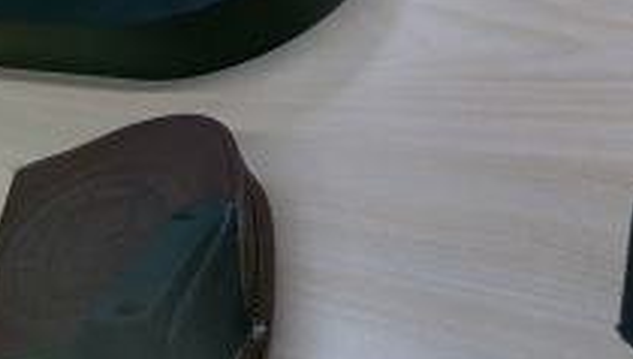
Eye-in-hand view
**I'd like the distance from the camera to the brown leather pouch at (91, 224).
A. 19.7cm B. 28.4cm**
A.

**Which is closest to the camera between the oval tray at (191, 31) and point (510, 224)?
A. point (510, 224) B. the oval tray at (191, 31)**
A.

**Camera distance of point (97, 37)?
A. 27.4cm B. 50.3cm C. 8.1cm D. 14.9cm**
A.

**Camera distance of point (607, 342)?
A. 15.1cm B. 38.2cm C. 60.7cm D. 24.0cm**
A.

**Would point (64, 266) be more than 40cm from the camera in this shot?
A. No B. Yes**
A.

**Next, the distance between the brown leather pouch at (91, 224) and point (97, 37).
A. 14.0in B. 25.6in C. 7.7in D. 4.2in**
D.

